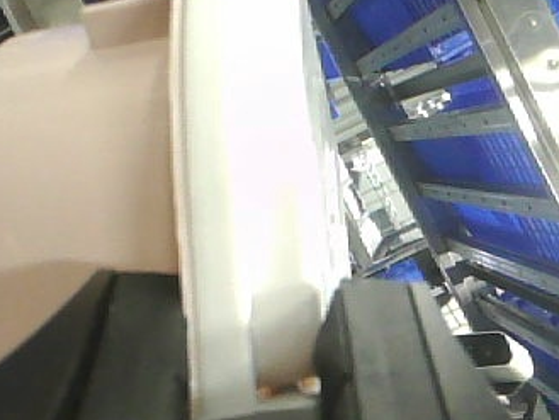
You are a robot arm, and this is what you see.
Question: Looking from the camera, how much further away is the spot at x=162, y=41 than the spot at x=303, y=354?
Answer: 2.2 centimeters

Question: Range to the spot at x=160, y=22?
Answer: 12.9 centimeters

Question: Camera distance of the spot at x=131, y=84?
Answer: 12.4 centimeters

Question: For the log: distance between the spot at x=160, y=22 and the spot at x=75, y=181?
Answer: 2.9 centimeters

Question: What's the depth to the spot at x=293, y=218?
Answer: 10.9 centimeters

